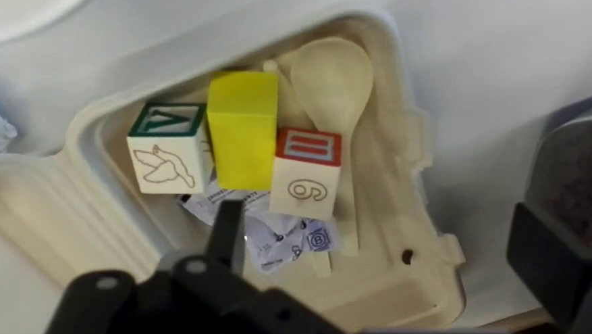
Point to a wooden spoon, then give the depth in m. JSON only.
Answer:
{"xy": [332, 85], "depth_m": 0.225}

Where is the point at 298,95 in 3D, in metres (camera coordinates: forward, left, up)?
(0.228, -0.001, 0.033)

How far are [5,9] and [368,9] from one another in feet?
0.500

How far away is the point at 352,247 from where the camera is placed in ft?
0.981

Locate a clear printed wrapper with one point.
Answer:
(285,240)

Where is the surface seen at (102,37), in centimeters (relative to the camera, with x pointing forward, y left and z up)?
(20.8, 8.2, 5.5)

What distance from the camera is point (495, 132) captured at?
273 mm

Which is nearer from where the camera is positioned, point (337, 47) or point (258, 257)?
point (337, 47)

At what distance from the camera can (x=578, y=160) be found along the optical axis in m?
0.239

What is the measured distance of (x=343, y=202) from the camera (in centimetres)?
27.0

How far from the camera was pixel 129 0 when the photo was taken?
0.201 metres

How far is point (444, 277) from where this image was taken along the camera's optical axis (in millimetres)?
304

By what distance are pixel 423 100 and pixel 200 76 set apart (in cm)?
11.3

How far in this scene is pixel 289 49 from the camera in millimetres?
220

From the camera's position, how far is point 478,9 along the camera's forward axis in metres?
0.228

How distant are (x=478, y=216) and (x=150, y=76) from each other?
0.213m

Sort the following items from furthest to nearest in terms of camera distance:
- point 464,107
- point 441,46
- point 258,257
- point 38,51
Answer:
point 258,257, point 464,107, point 441,46, point 38,51

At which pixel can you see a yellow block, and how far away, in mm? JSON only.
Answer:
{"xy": [243, 131], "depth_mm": 215}

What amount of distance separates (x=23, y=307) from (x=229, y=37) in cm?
17.9

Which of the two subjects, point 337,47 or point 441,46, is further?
point 441,46
